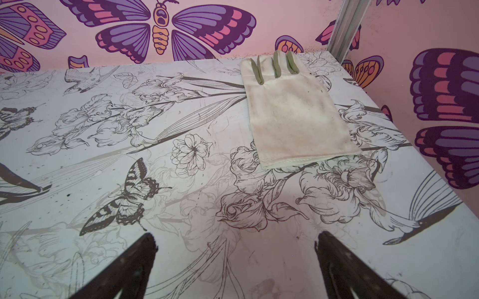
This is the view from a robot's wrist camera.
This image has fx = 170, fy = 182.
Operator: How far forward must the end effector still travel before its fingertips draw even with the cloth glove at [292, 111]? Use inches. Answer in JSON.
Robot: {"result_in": 7.6}
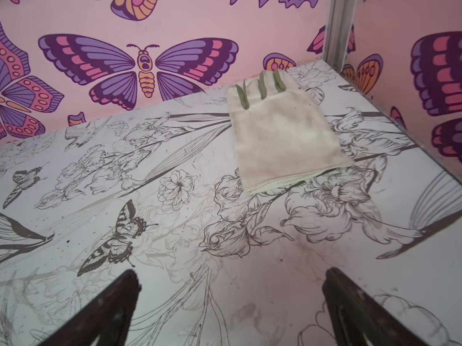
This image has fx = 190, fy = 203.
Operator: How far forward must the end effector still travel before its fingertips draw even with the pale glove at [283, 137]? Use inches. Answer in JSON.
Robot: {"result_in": 7.8}
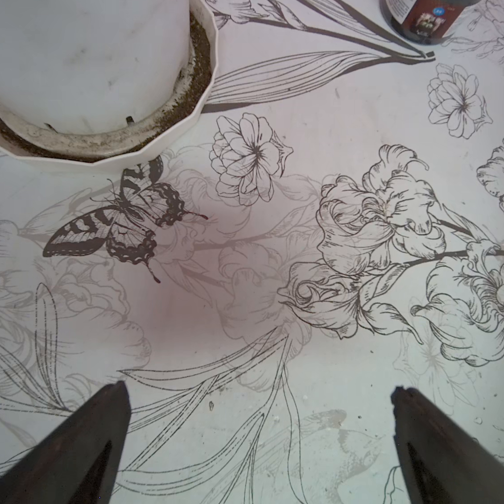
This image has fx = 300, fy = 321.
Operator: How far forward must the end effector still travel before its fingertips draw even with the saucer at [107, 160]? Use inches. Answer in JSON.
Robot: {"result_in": 4.4}
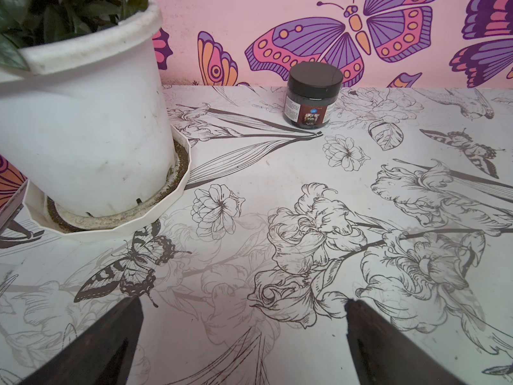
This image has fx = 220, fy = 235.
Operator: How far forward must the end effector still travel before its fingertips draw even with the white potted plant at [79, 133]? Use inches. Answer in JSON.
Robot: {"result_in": 3.3}
